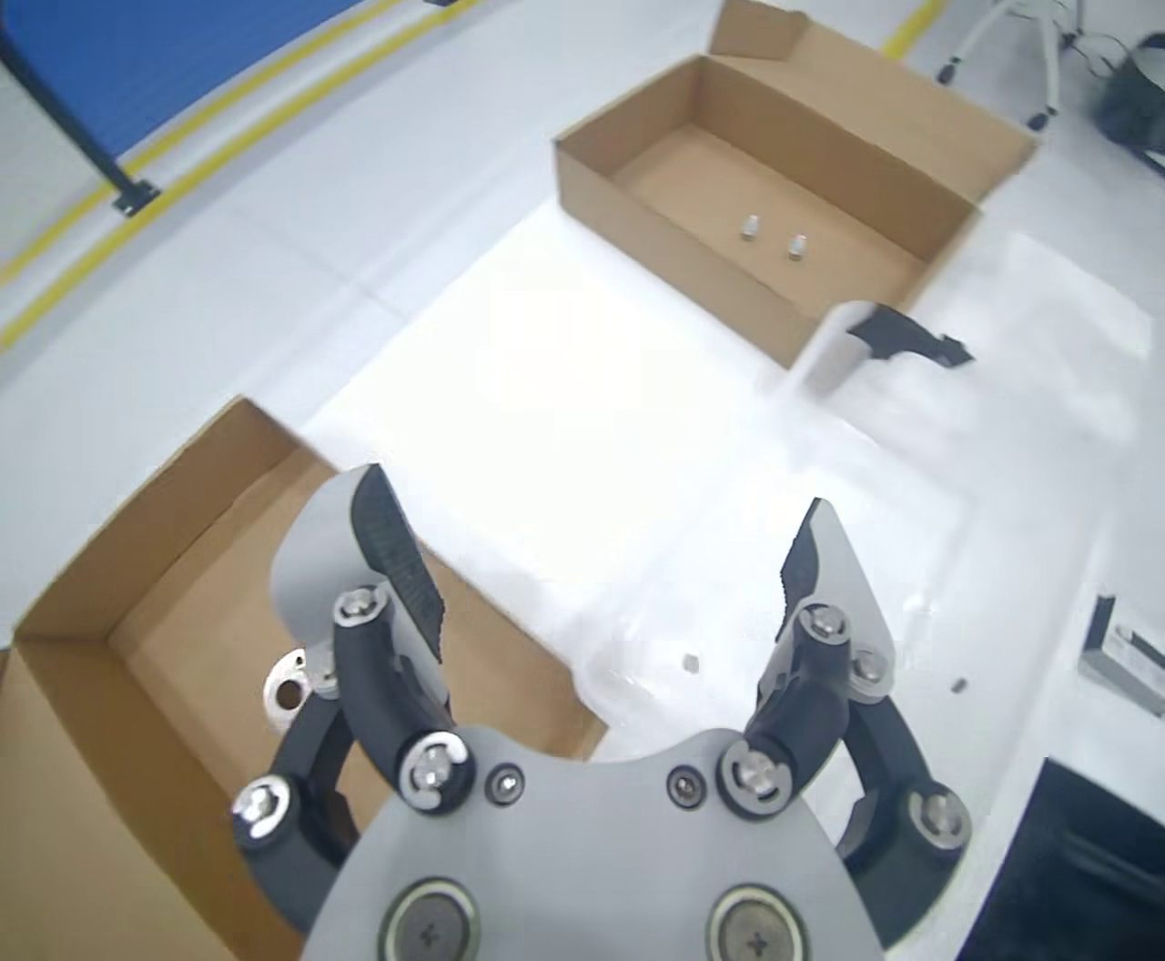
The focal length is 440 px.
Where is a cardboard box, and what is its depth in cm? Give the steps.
Position in the image: (798, 128)
Edges: (660, 74), (933, 269)
Apparent size = √((933 - 660)² + (269 - 74)²) = 335 px
True size ≈ 33.2 cm
Distance = focal length × true size / apparent size = 440 × 33.2 / 335 = 43.6 cm
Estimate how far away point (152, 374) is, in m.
1.145
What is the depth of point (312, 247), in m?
1.271
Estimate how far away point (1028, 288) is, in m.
0.404
